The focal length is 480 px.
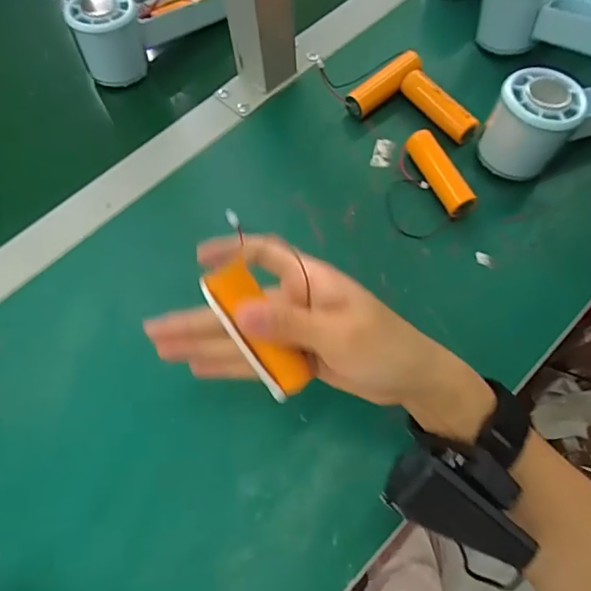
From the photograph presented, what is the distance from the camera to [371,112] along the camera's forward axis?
40.4cm

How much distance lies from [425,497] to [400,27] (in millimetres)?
428

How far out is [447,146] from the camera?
39.5 centimetres

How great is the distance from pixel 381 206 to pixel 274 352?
0.181 meters

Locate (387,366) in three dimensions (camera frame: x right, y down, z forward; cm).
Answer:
(4.3, 3.3, 22.6)

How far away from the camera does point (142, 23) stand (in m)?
0.426

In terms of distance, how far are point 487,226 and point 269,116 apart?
203mm

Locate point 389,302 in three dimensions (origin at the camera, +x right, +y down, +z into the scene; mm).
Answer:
(65, 5, 338)

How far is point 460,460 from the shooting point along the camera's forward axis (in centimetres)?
23.1

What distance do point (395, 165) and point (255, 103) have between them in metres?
0.136

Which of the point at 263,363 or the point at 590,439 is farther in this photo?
the point at 590,439

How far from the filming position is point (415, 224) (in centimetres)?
36.0

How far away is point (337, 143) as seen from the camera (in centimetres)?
40.5

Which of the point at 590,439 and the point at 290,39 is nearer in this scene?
the point at 290,39

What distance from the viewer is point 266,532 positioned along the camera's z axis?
283mm

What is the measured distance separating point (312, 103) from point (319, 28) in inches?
7.49

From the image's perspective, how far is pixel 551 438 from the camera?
31.21 inches

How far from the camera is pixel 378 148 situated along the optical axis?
1.299 feet

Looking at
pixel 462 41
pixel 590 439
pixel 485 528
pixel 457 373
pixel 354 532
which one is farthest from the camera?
pixel 590 439

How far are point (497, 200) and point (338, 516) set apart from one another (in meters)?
0.260

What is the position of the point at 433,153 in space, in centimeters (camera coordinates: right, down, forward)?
(10.6, -10.9, 37.0)

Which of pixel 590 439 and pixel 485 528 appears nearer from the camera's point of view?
pixel 485 528

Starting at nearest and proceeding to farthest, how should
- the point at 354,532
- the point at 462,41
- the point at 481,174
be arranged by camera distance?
the point at 354,532
the point at 481,174
the point at 462,41
